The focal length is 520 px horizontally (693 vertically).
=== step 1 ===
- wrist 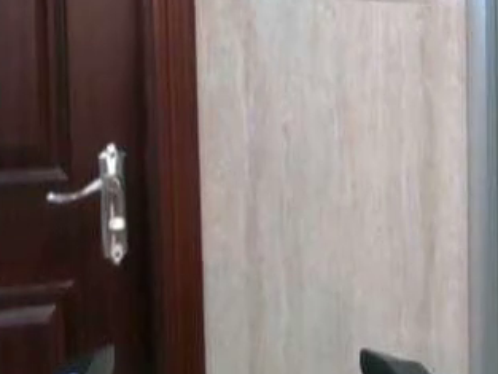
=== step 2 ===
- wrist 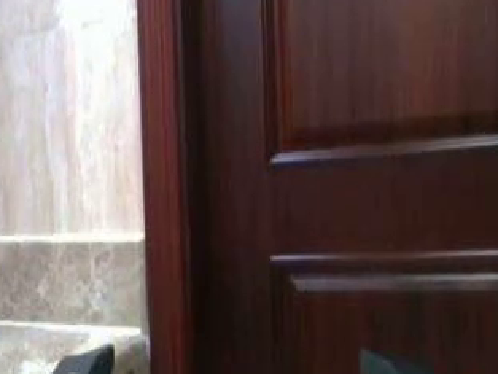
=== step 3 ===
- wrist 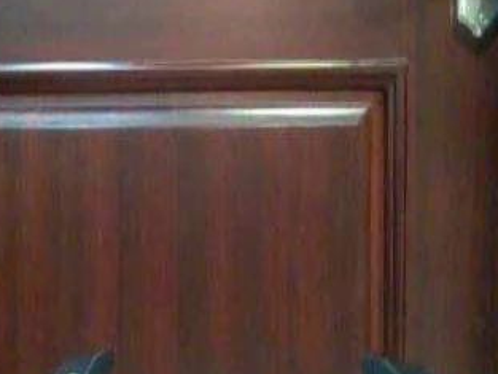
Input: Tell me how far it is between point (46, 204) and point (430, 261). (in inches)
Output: about 15.5 inches
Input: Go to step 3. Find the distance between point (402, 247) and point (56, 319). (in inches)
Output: about 14.1 inches
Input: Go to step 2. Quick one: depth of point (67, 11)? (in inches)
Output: about 39.5 inches
